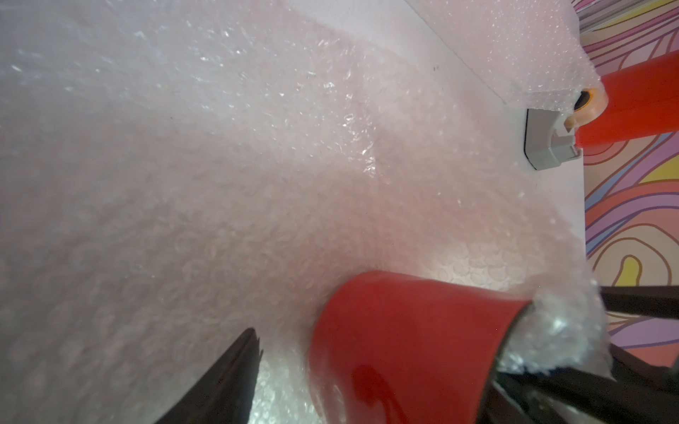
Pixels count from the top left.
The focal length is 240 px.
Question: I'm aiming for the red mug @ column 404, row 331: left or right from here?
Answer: right

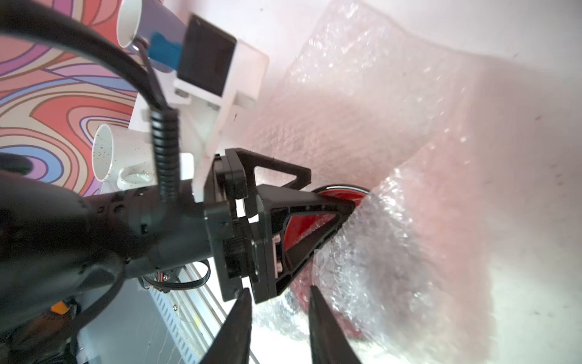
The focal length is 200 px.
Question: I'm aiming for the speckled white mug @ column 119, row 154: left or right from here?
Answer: left

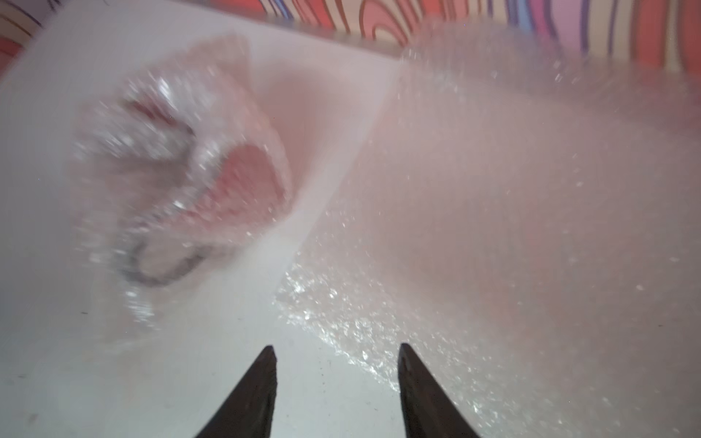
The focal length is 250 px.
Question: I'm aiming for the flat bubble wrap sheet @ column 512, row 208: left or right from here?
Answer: right

